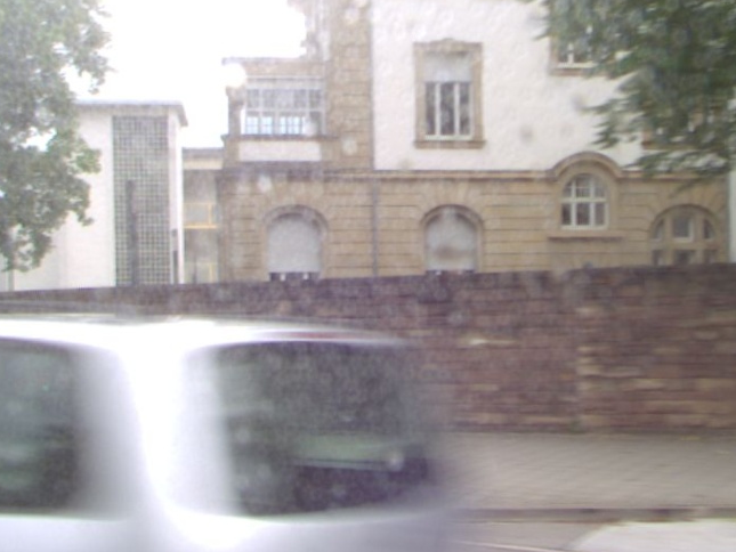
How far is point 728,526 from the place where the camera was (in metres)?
9.77

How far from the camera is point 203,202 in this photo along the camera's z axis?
64196mm

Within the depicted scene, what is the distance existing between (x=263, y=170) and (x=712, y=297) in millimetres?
19673

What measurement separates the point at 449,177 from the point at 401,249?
248 centimetres

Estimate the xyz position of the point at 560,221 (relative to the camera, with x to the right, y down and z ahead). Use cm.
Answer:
(574, -152, 3368)

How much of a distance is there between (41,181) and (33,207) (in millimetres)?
692

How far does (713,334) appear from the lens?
1509cm

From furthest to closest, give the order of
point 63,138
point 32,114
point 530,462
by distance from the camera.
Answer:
point 63,138 → point 32,114 → point 530,462

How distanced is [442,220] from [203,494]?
3079 cm

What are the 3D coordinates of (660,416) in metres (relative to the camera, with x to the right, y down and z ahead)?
(4.01, 1.86, 15.31)

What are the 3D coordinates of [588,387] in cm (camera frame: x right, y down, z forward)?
(308, 150, 1568)

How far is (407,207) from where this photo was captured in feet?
109

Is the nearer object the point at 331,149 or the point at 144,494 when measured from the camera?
the point at 144,494

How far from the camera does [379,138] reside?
33360mm

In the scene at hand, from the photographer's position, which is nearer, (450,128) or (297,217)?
(297,217)

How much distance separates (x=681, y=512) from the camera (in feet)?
32.9

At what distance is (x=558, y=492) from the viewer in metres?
3.36

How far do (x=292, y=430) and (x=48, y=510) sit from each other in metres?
1.67

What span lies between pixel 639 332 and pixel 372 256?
18.0 metres

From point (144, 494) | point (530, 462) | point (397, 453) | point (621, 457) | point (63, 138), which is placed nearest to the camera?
point (144, 494)

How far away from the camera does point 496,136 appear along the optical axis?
33727 millimetres

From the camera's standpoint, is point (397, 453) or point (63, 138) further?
point (63, 138)

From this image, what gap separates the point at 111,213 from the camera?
57062mm
